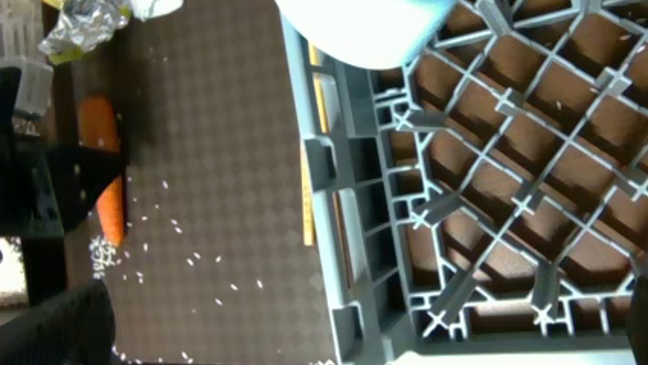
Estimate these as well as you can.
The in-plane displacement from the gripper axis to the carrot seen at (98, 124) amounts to 10 in left and 4 in down.
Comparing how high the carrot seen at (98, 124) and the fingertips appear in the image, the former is higher.
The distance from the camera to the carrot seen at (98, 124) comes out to 18 in.
